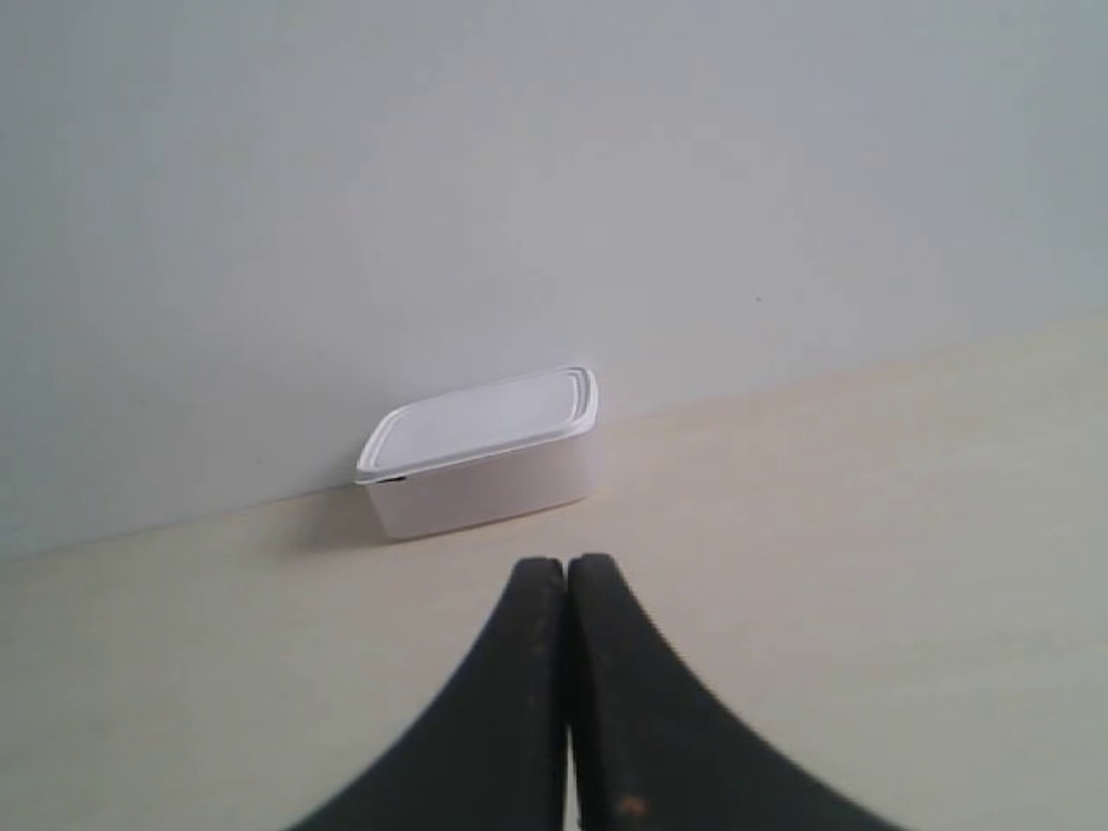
### Could a parallel gripper set to 10 in close around the container? True or false?
true

